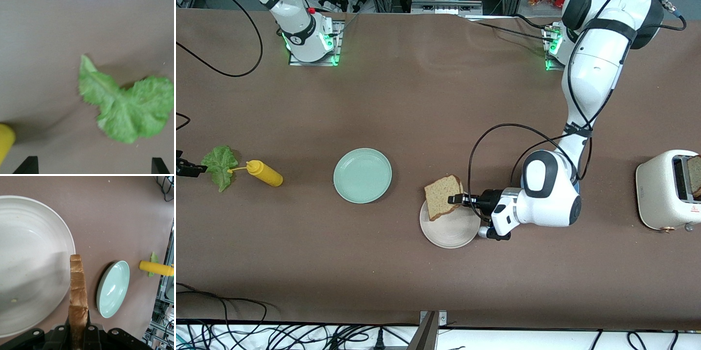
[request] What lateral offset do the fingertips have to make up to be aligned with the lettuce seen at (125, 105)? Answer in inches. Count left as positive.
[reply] -1.5
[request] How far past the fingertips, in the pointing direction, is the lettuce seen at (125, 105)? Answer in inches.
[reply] 5.2
